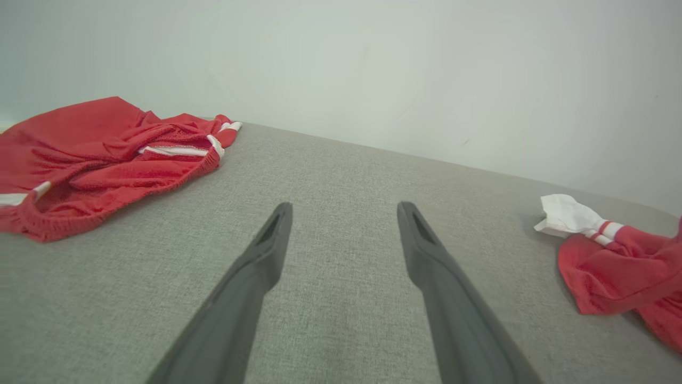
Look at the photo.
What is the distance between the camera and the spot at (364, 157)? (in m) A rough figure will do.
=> It's roughly 0.40 m from the lens.
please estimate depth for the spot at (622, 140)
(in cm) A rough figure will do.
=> The spot at (622, 140) sits about 57 cm away.
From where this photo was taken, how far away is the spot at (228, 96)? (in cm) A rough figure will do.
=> The camera is 58 cm from the spot at (228, 96).
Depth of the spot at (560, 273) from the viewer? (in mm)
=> It's about 249 mm away.
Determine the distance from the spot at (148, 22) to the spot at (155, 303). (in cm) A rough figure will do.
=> About 61 cm apart.
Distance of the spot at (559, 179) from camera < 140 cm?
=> yes
